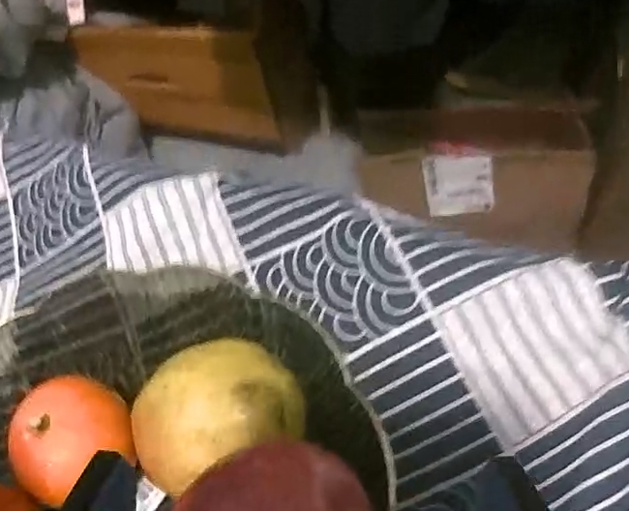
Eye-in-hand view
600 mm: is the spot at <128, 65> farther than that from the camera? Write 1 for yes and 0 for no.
1
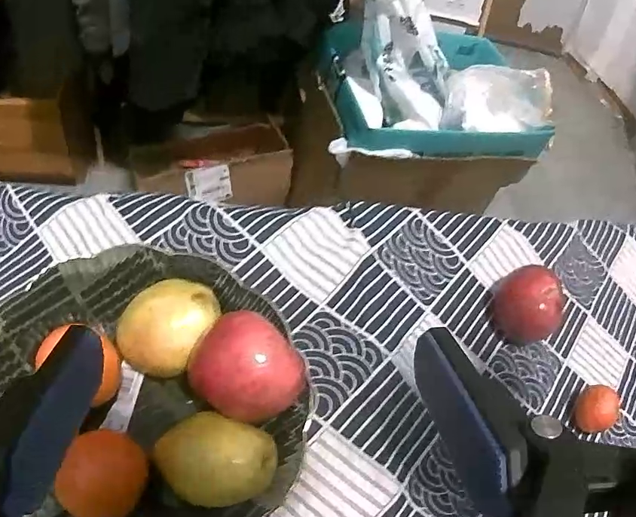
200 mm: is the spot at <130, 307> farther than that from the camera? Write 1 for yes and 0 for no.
1
